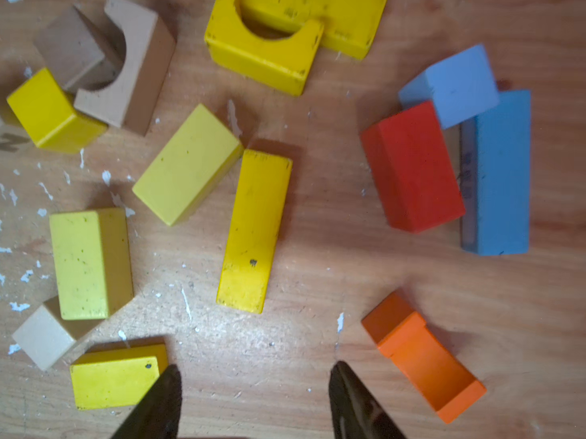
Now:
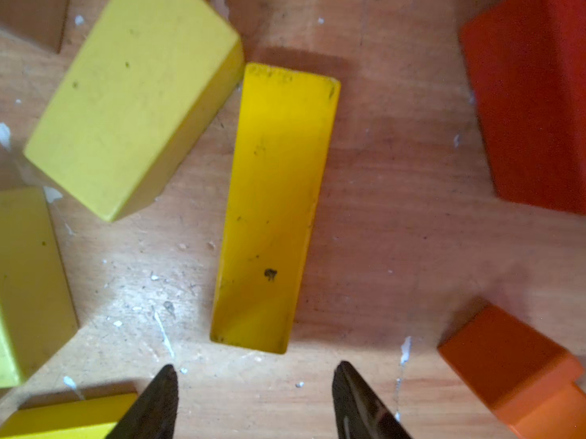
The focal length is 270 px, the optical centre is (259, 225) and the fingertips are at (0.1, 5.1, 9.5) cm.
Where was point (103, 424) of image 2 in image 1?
[144, 358]
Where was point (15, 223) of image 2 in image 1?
[113, 226]
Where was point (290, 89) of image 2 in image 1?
[266, 163]
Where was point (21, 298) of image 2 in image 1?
[112, 268]
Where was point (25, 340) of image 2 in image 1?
[112, 292]
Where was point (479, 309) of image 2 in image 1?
[385, 296]
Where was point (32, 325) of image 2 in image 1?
[115, 285]
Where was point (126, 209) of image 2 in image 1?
[178, 220]
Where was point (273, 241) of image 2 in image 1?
[255, 243]
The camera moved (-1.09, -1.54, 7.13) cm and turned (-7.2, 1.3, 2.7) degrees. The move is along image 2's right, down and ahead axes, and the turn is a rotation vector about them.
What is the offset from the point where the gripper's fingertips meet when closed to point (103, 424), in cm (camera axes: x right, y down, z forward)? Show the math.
Match in image 1: (144, 358)
Lens distortion: small
Corrected for the turn = (144, 358) rotated by (7.2, -1.3, -2.7) degrees = (148, 324)
Parallax in y = 324 - 424 = -100 px
Pixels from centre = 324 - 225 = 99 px
Depth = (focal length * move down - pixels from centre * move ahead) / parallax = (270 * (-1.54) - 99 * 7.13) / (-100) = (-415.8 - 705.87) / (-100) = -1121.67 / (-100) = 11.2 cm
Right of the camera: about -6.5 cm
Down from the camera: about 7.7 cm
From the fingertips = (right, down, depth) - fingertips = (-6.5, 7.7, 11.2) - (0.1, 5.1, 9.5) = (-6.6, 2.6, 1.7) cm
Between the fingers? no
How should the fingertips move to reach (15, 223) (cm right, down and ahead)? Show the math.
Match in image 1: (113, 226)
Lens distortion: small
Corrected for the turn = (113, 226) rotated by (7.2, -1.3, -2.7) degrees = (103, 199)
Parallax in x = 103 - 15 = 88 px
Pixels from centre = 103 - 259 = -156 px
Depth = (focal length * move right - pixels from centre * move ahead) / parallax = (270 * (-1.09) - (-156) * 7.13) / 88 = (-294.3 - (-1112.28)) / 88 = 817.98 / 88 = 9.3 cm
Right of the camera = (x - centre x) * depth / focal length = (15 - 259) * 9.3 / 270 = -8.4 cm
Down from the camera = (y - centre y) * depth / focal length = (223 - 225) * 9.3 / 270 = -0.1 cm
From the fingertips = (right, down, depth) - fingertips = (-8.4, -0.1, 9.3) - (0.1, 5.1, 9.5) = (-8.5, -5.2, -0.2) cm
Between the fingers? no
